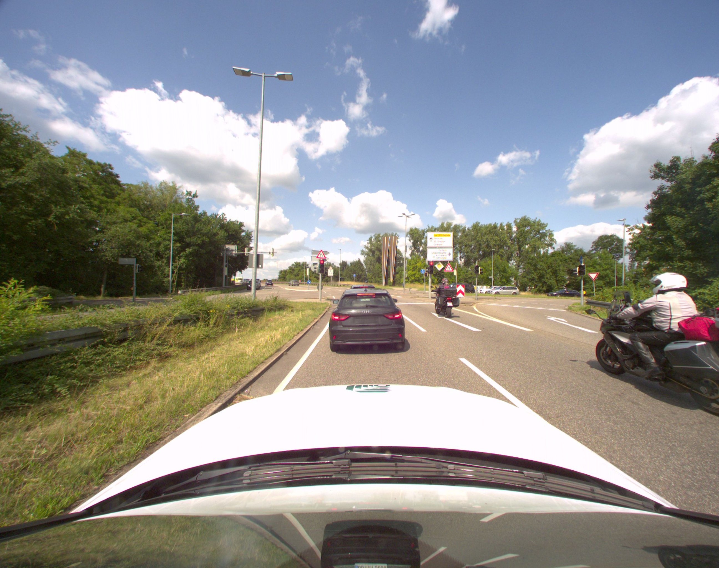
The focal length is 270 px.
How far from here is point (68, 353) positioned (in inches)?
157

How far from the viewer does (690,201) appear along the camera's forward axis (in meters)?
18.7

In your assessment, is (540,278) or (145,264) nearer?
(145,264)

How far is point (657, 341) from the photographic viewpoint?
3.57 metres

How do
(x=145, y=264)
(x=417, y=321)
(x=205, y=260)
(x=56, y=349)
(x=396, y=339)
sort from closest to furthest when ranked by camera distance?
(x=56, y=349) → (x=396, y=339) → (x=417, y=321) → (x=145, y=264) → (x=205, y=260)

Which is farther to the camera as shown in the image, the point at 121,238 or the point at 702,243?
the point at 121,238

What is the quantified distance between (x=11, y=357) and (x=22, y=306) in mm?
559

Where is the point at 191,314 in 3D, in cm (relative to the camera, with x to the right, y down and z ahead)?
(-400, 73, 622)

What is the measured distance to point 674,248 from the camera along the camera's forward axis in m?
17.7

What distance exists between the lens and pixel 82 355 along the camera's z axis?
3.56 metres

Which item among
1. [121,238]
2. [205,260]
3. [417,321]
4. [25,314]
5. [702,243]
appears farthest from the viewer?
[205,260]

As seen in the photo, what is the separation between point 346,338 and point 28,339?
14.4 feet

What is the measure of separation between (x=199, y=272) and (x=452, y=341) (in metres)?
46.0

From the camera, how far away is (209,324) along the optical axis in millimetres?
6815

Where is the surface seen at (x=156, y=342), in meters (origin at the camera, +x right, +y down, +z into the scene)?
(-3.65, 1.04, 4.73)

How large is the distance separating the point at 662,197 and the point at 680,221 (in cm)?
342

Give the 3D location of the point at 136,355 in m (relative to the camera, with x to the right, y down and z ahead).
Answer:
(-3.56, 1.12, 4.20)

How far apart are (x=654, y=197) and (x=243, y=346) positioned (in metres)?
31.4

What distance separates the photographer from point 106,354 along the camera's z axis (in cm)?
382

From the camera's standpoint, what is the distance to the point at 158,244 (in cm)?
3451

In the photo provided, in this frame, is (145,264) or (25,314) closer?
(25,314)

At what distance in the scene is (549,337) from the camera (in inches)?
291

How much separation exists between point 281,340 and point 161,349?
97.1 inches
